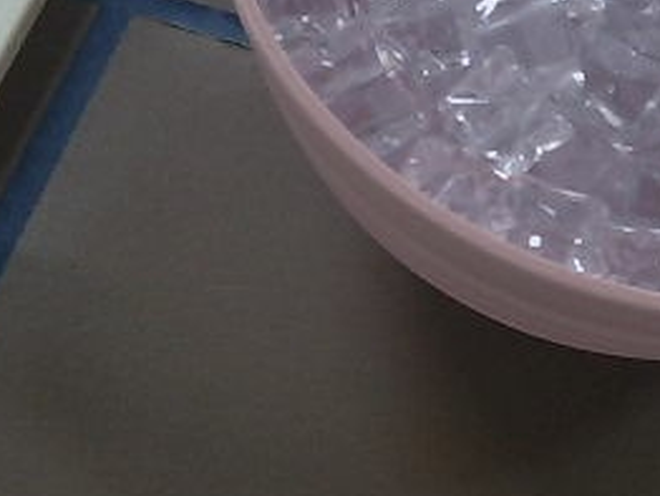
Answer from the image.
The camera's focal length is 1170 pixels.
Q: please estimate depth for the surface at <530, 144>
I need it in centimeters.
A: Around 24cm.
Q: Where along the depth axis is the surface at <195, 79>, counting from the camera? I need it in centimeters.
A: 33cm, roughly.
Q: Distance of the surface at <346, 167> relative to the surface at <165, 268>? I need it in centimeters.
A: I'd say 10cm.
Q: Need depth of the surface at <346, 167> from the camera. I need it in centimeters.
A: I'd estimate 21cm.
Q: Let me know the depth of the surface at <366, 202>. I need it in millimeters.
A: I'd say 223mm.
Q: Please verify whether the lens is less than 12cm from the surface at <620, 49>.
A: No.
